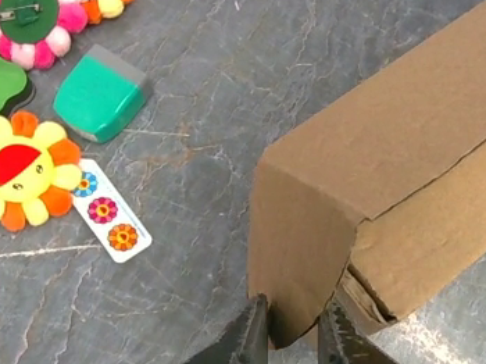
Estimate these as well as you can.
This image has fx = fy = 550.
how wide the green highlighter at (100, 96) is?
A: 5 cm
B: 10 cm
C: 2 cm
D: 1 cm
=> A
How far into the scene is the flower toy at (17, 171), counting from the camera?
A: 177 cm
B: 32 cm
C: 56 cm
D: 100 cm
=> B
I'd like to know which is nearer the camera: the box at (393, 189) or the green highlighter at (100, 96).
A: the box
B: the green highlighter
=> A
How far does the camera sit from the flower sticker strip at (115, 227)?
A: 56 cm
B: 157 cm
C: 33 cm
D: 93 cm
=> C
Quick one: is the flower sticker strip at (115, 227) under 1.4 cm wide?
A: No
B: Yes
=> A
